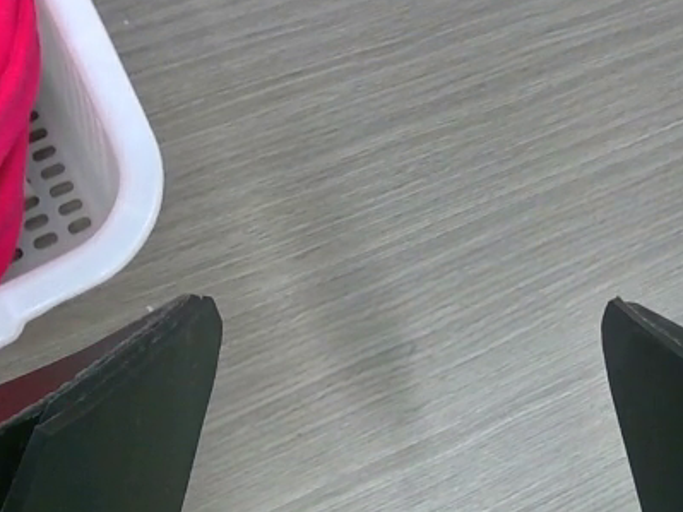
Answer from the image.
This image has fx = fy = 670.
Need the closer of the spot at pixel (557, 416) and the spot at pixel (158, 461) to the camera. spot at pixel (158, 461)
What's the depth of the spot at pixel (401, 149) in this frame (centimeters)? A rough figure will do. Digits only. 34
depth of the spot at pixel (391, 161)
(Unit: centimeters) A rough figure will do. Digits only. 34
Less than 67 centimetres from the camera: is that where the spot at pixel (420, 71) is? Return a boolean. True
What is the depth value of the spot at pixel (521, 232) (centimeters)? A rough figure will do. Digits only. 34
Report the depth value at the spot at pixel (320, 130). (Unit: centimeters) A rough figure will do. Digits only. 34
